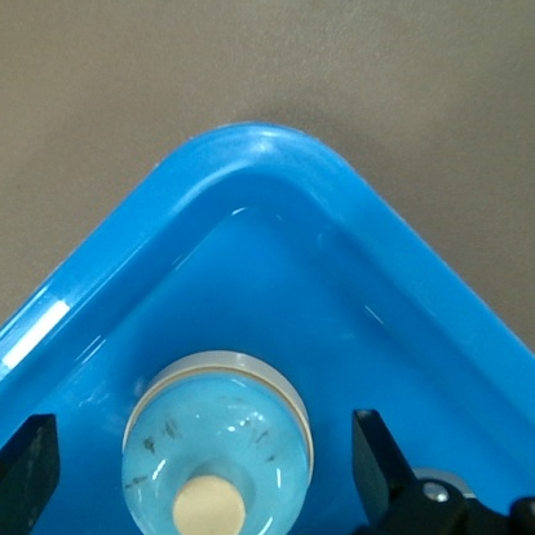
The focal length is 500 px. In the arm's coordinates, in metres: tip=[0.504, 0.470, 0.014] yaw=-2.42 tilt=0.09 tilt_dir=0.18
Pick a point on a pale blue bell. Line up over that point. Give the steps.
Pale blue bell: pixel (219, 449)
Going straight down, the gripper lands at: (205, 420)
Gap right in the picture ≈ 0.008 m
Gap up in the picture ≈ 0.001 m
Picture right, in the arm's axes = (cos(yaw), sin(yaw)) = (cos(-2.42), sin(-2.42)) = (-0.751, -0.661)
Picture up, in the arm's axes = (-sin(yaw), cos(yaw)) = (0.661, -0.751)
Move = gap right × picture right + gap up × picture up = 0.008 × (-0.751, -0.661) + 0.001 × (0.661, -0.751) = (-0.005, -0.006) m
Goal = tip + move = (0.504, 0.470) + (-0.005, -0.006) = (0.499, 0.464) m
Length of the move = √((-0.005)² + (-0.006)²) = 0.008 m
Lined up to begin with (within 0.02 m)? 0.008 < 0.02, so yes
